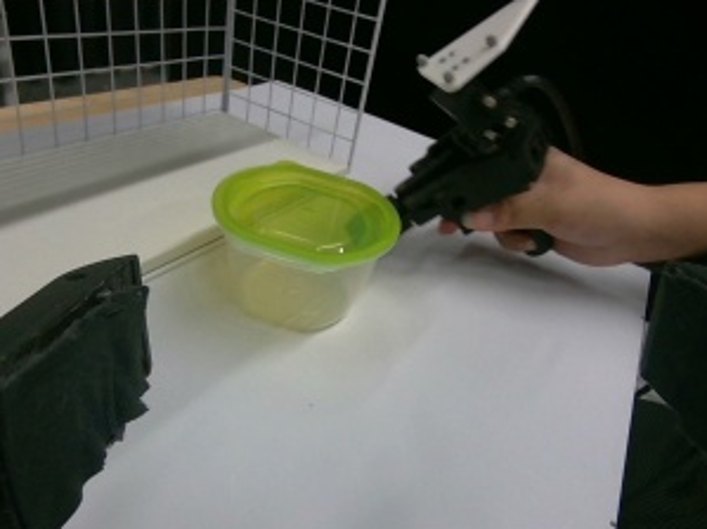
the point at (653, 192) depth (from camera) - 35 cm
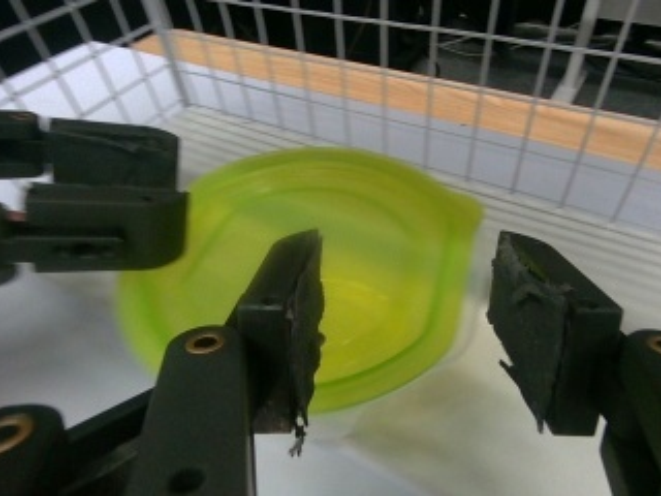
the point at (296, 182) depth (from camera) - 16 cm
